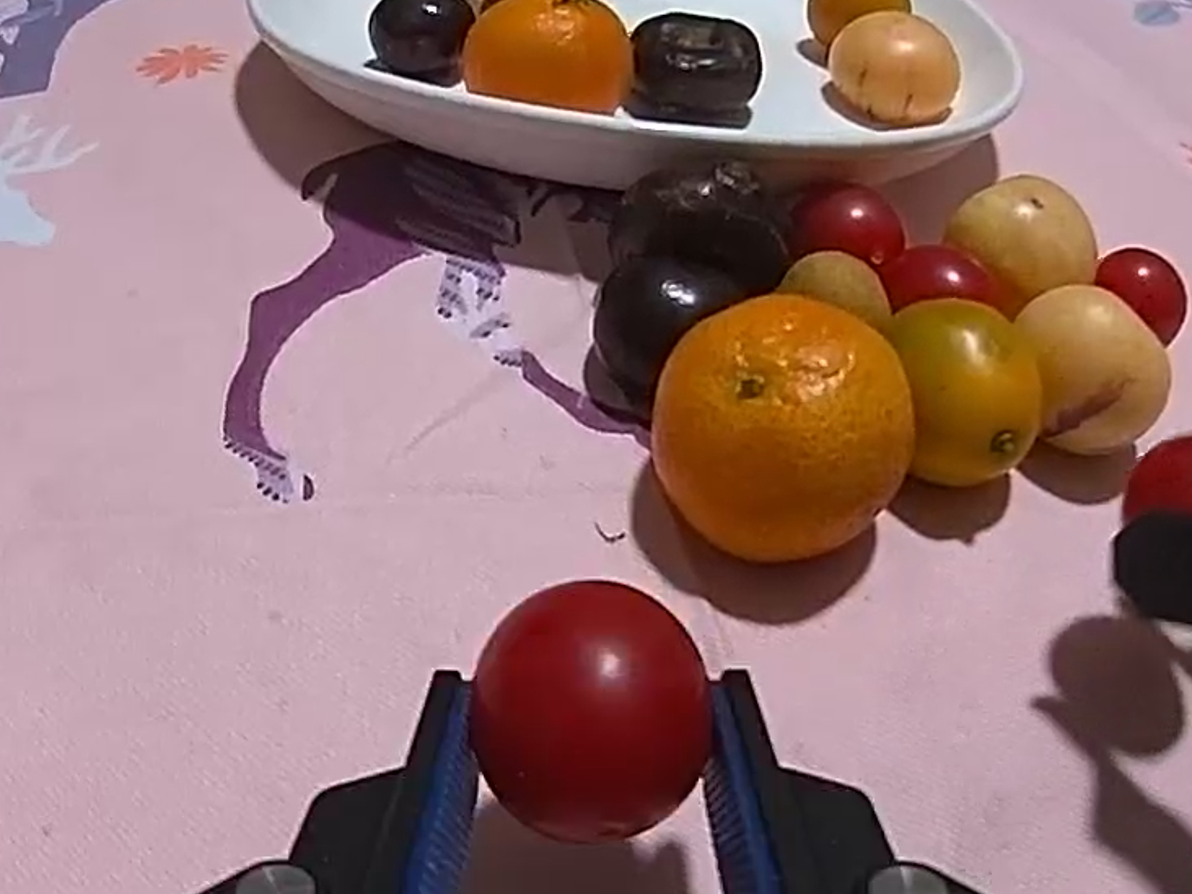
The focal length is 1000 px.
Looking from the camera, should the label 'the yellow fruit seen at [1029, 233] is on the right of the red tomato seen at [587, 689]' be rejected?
no
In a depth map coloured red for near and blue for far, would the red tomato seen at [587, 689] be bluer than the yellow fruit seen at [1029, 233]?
no
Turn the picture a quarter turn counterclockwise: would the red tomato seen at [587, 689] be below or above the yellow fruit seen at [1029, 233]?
below
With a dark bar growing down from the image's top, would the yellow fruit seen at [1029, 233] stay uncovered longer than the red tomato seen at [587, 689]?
no
